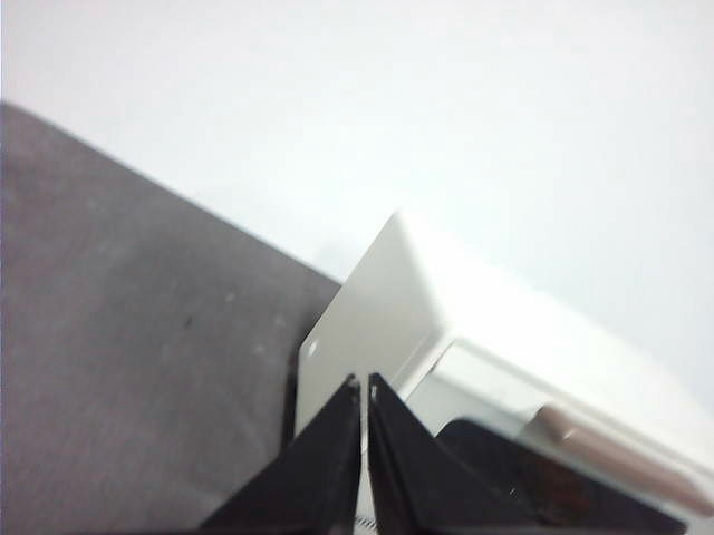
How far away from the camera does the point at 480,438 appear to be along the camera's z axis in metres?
0.32

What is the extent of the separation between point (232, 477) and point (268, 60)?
50.4 centimetres

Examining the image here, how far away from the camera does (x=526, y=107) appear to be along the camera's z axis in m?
0.69

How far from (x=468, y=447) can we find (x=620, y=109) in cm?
57.9

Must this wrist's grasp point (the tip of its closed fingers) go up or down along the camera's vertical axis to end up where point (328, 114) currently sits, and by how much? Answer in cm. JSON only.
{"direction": "up", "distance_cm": 23.4}

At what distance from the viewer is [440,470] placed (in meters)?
0.08

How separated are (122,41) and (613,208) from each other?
0.71m

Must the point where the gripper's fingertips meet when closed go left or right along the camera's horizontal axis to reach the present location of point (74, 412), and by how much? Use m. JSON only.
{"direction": "left", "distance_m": 0.196}

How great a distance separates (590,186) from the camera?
744 millimetres

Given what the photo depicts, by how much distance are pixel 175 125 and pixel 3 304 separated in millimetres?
370

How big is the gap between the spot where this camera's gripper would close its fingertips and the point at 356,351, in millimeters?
244

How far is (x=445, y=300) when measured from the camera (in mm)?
307

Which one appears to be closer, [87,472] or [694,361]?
[87,472]

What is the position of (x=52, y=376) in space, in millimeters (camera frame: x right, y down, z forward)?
(-219, 76, 357)

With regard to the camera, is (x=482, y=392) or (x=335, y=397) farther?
(x=482, y=392)

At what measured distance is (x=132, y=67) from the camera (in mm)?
648

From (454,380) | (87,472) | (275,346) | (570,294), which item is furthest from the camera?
(570,294)

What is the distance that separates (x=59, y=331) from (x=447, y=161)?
1.702 ft

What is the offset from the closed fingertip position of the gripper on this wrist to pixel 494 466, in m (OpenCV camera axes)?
(0.083, 0.100, 0.192)

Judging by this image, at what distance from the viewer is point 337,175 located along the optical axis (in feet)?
2.36

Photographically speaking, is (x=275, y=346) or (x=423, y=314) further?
(x=275, y=346)

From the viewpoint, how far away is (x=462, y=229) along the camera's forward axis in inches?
29.99

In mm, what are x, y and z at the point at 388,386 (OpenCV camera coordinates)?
(5, 25, 107)

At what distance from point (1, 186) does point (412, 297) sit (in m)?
0.44

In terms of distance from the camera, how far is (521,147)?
0.71 meters

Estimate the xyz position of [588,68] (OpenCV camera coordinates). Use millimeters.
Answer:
(295, -264, 673)

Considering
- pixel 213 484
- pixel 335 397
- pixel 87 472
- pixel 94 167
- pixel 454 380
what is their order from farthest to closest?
pixel 94 167 → pixel 213 484 → pixel 87 472 → pixel 454 380 → pixel 335 397
